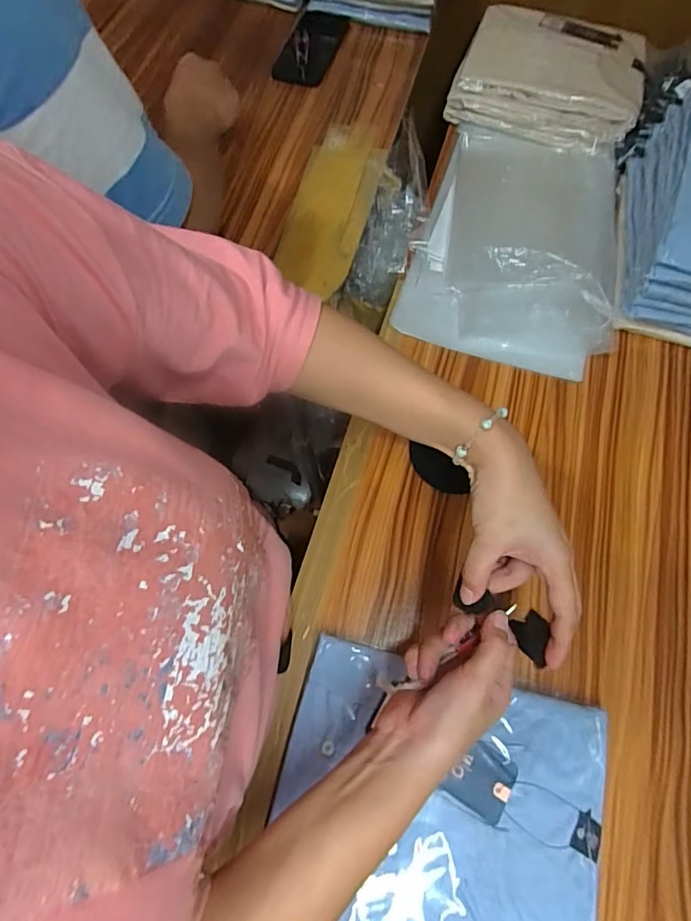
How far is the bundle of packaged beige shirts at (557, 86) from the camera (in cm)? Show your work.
Edges: (462, 59), (642, 100)
Actual size ≈ 27.7 cm
Size in the image = √((642 - 462)² + (100 - 59)²) = 185 px
Focal length ≈ 510 px
Distance = focal length · actual size / size in the image = 510 · 27.7 / 185 = 76.4 cm
